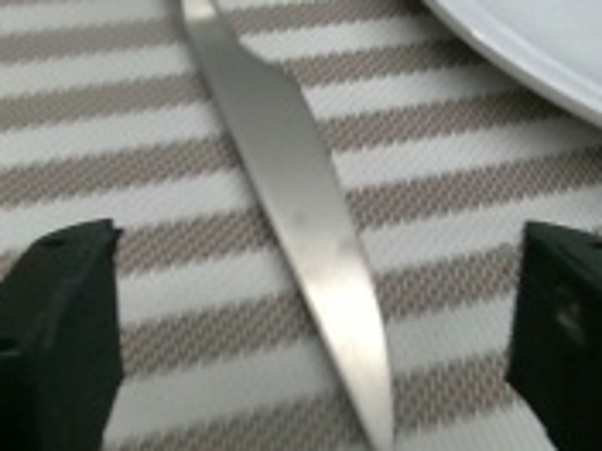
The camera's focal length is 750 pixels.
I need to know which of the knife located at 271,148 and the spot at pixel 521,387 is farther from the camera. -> The knife located at 271,148
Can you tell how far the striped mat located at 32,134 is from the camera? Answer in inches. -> 7 inches
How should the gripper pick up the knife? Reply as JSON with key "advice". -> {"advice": "Grip it by the handle, close gently on the thin metal, and keep the blade pointed away from people."}
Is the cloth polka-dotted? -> No, it's striped.
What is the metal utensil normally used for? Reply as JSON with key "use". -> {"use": "cutting or spreading food"}
